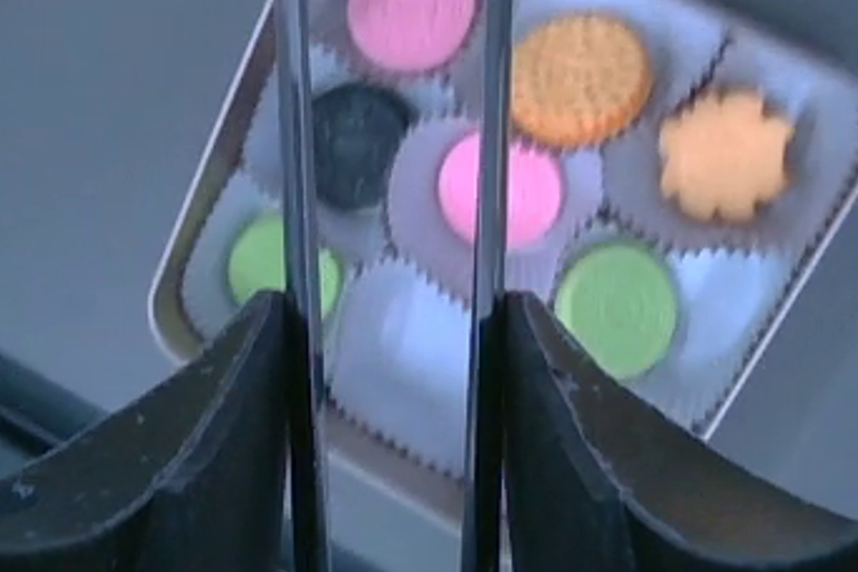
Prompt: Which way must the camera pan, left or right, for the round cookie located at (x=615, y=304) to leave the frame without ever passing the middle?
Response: Left.

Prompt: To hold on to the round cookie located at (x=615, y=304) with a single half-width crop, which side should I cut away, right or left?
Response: Left.

